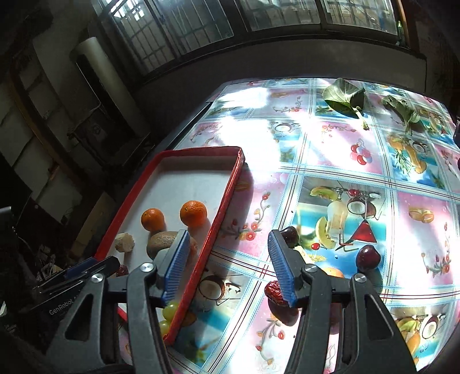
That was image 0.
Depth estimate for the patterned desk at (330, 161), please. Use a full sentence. In this image, the depth of the patterned desk at (330, 161) is roughly 22.5 centimetres.
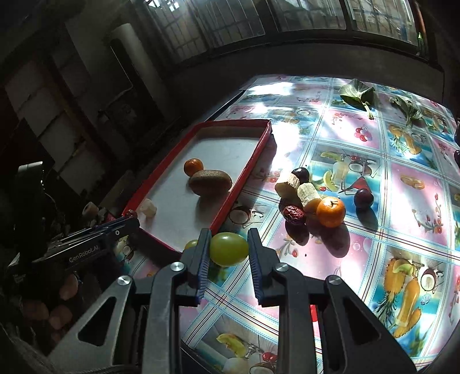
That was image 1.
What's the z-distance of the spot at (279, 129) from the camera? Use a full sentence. In camera coordinates, the spot at (279, 129) has a depth of 34.6 centimetres.
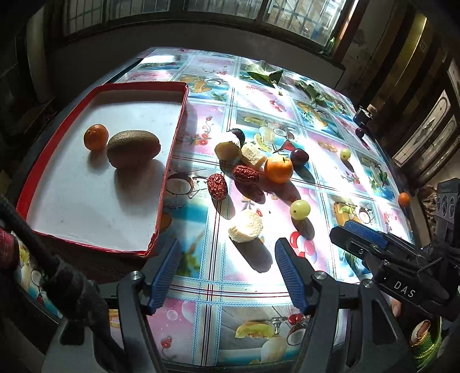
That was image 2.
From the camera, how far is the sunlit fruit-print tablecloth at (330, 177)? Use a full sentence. Looking through the camera, the sunlit fruit-print tablecloth at (330, 177) is about 25.3 centimetres away.
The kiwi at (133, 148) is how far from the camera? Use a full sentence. The range from the camera to the kiwi at (133, 148) is 15.7 centimetres.
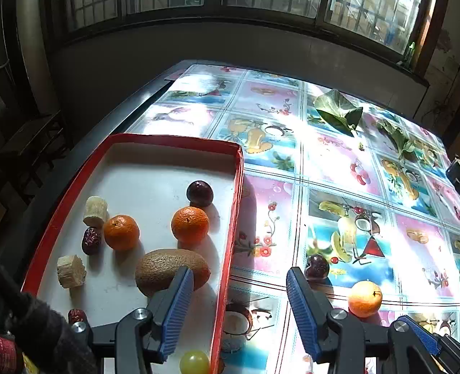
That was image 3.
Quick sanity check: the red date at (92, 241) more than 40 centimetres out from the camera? no
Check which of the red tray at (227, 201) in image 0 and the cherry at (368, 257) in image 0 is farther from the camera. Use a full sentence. Of the red tray at (227, 201) in image 0 and the cherry at (368, 257) in image 0, the one farther from the camera is the red tray.
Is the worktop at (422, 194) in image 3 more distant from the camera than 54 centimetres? no
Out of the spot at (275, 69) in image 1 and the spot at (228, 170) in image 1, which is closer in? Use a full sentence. Measured from the camera, the closer of the spot at (275, 69) in image 1 and the spot at (228, 170) in image 1 is the spot at (228, 170) in image 1.
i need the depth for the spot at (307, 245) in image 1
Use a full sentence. The range from the camera to the spot at (307, 245) in image 1 is 18.1 centimetres.
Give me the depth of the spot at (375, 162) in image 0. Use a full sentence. The z-distance from the camera to the spot at (375, 162) in image 0 is 19.2 centimetres.
